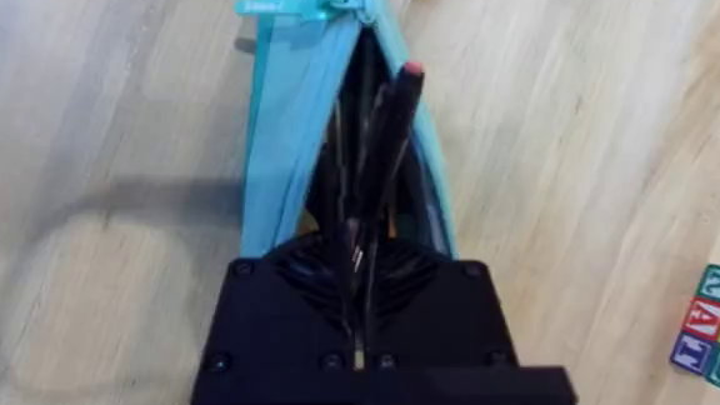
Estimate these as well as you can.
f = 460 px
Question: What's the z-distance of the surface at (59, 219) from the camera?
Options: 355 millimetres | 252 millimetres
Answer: 252 millimetres

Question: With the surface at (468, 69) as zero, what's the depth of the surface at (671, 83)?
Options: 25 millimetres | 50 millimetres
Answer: 50 millimetres

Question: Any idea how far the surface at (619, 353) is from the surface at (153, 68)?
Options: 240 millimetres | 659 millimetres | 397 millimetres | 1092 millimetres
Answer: 397 millimetres

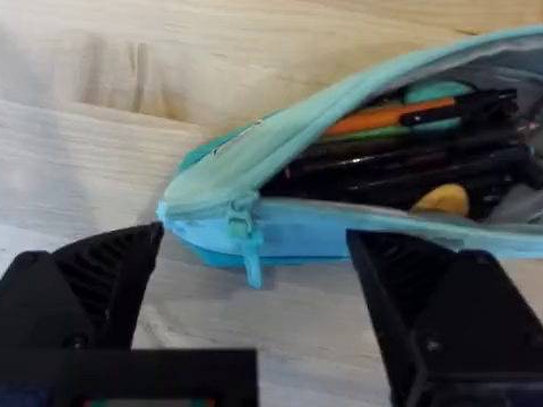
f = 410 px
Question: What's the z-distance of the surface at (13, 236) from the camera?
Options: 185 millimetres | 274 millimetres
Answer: 274 millimetres

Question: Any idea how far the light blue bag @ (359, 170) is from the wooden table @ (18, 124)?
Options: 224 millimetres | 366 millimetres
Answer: 224 millimetres

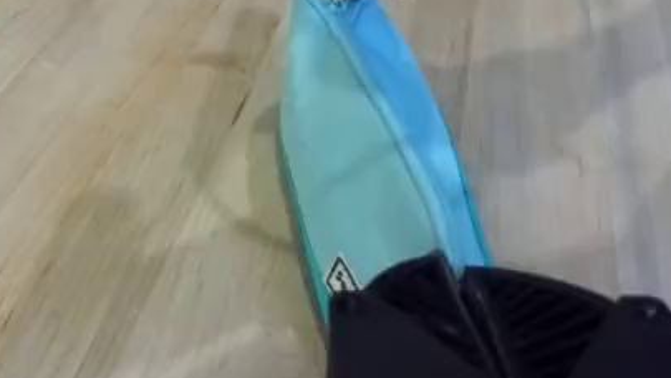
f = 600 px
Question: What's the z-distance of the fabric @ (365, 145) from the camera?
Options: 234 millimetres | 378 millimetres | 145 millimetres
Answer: 234 millimetres

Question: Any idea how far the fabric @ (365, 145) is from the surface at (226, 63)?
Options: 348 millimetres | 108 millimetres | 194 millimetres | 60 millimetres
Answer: 194 millimetres

